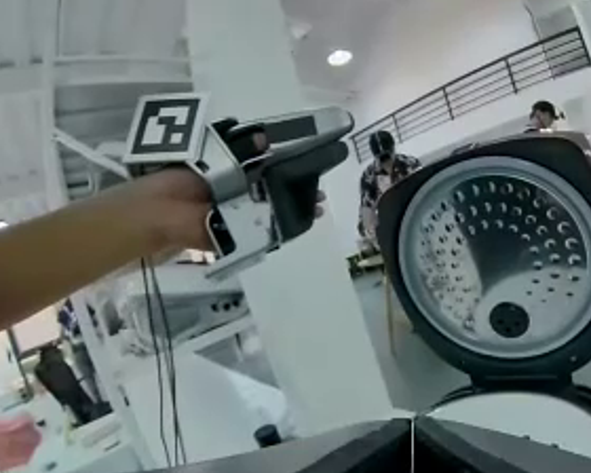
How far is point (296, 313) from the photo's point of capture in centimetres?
87.0

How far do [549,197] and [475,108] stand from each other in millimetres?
6649

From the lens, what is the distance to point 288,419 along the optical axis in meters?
1.083

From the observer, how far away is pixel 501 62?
16.056ft

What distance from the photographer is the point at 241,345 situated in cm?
395.6

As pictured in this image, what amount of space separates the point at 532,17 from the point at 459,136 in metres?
2.943

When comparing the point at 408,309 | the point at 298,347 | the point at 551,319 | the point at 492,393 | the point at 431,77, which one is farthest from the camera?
the point at 431,77

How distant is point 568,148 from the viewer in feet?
0.651

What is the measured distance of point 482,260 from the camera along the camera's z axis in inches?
11.89

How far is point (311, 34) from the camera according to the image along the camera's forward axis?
604.4 cm

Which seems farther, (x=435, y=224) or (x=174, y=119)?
(x=435, y=224)

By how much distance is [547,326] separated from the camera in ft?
0.843

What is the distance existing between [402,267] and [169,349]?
2.483ft

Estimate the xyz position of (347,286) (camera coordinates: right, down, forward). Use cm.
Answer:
(14.9, 14.7, 93.7)

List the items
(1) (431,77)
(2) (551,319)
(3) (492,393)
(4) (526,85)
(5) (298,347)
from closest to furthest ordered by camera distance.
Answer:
(2) (551,319)
(3) (492,393)
(5) (298,347)
(4) (526,85)
(1) (431,77)

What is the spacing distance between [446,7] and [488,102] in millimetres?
2286

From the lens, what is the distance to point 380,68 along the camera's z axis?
6.803 metres

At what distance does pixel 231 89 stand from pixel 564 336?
0.955m

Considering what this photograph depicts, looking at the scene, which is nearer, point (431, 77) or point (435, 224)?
point (435, 224)

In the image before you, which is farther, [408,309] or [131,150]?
[408,309]

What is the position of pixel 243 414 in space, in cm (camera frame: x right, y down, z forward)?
(-25.0, 72.0, 125.5)

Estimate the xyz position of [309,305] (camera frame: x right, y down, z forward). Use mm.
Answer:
(33, 189, 887)

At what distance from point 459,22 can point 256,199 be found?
737.6 cm
